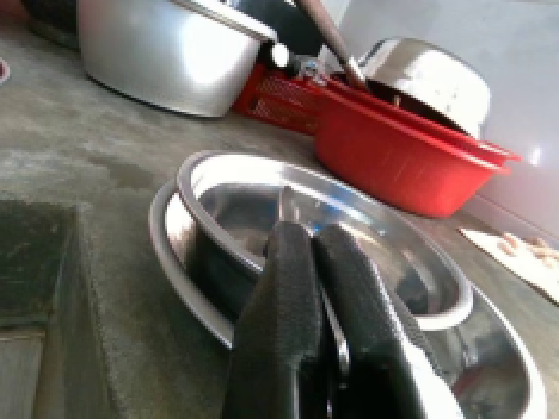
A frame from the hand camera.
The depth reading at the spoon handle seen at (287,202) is 0.183 m.
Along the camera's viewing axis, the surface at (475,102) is 0.414 m out.
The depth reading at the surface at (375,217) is 0.228 m.
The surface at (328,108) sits 0.444 m from the camera.
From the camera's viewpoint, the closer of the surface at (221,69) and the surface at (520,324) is the surface at (520,324).
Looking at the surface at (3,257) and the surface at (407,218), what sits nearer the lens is the surface at (3,257).
